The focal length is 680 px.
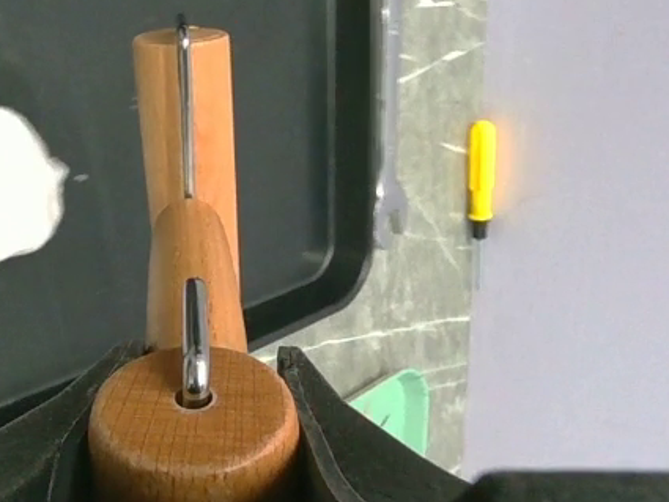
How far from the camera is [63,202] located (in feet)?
0.949

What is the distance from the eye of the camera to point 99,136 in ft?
0.984

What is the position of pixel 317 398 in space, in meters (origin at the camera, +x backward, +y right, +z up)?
(-0.107, -0.003, -0.023)

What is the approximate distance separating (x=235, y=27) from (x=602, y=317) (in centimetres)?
39.1

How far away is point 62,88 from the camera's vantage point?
0.920 ft

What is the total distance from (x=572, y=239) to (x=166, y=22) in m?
0.389

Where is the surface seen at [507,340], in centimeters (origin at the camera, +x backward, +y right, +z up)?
(-64.4, 15.3, -8.2)

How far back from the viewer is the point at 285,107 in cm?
39.8

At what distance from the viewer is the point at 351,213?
451mm

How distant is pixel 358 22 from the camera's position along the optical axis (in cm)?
41.4

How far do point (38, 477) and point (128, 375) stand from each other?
0.033 m

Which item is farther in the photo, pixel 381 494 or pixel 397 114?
pixel 397 114

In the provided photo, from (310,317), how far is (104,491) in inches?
13.44

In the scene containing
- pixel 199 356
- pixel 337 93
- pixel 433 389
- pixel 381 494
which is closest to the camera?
pixel 381 494

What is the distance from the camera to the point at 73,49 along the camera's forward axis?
28.2 cm

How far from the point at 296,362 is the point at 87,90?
0.211 metres

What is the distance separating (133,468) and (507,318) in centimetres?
58.0

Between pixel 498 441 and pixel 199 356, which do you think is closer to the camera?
pixel 199 356

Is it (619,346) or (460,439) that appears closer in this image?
(619,346)

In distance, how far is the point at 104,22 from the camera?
292mm

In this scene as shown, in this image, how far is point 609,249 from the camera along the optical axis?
1.860ft

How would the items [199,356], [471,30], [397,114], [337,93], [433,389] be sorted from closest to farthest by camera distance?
[199,356] < [337,93] < [397,114] < [471,30] < [433,389]

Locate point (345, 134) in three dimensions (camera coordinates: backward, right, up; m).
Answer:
(-0.437, 0.005, 0.073)
